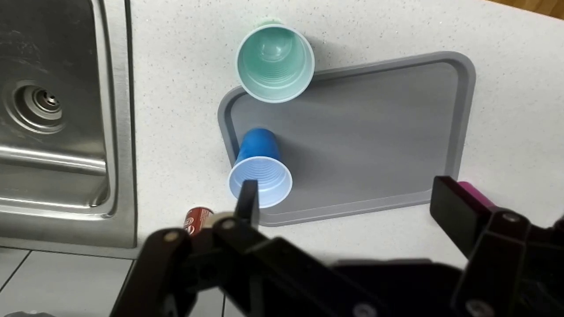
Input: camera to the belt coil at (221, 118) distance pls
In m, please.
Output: This photo doesn't show any belt coil.
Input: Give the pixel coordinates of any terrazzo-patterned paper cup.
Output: I don't see any terrazzo-patterned paper cup in this image.
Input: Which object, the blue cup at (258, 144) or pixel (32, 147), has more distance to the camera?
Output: pixel (32, 147)
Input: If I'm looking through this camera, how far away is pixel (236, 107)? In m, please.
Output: 0.520 m
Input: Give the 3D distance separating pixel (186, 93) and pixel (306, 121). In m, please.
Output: 0.199 m
